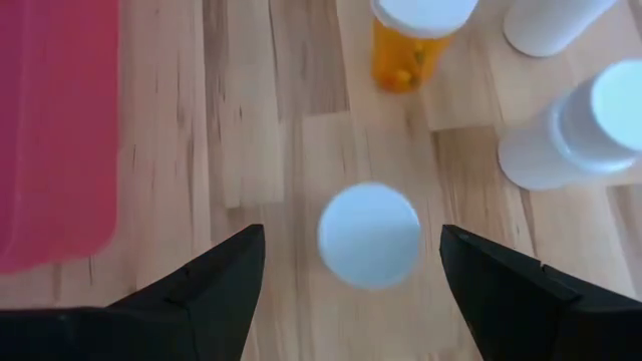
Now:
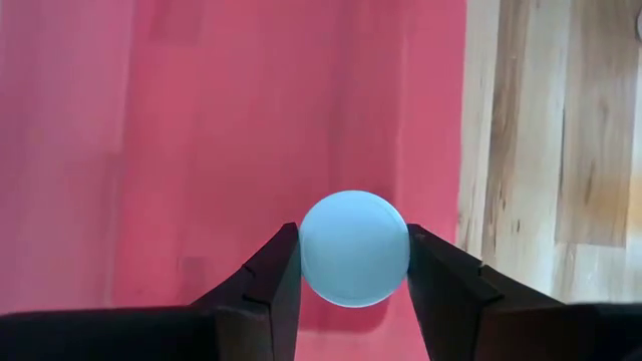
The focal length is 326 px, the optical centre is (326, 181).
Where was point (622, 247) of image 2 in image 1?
[346, 111]
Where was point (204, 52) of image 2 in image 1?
out of view
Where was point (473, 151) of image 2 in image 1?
[190, 58]
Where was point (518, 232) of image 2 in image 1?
[240, 119]
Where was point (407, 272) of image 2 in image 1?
on the gripper
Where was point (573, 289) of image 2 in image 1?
[304, 161]
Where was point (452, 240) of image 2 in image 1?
[177, 140]
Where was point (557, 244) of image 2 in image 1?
[281, 122]
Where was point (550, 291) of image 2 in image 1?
[281, 168]
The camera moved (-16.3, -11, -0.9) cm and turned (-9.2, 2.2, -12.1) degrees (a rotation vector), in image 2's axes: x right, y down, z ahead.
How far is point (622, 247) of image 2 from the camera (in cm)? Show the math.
Same point in image 1: (346, 111)
Lens distortion: small
With the camera's turn undone = (346, 111) rotated by (9.2, -2.2, 12.1) degrees = (355, 59)
Disparity in x = 355 - 622 = -267 px
Pixels from centre = 355 - 326 = 29 px
Depth = (focal length * move right - pixels from centre * move ahead) / disparity = (326 * (-16.3) - 29 * (-0.9)) / (-267) = (-5313.8 - (-26.1)) / (-267) = -5287.7 / (-267) = 19.8 cm
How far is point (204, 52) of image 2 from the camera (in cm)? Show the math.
Same point in image 1: out of view, so can't triangulate
Estimated depth ~ 19.6 cm
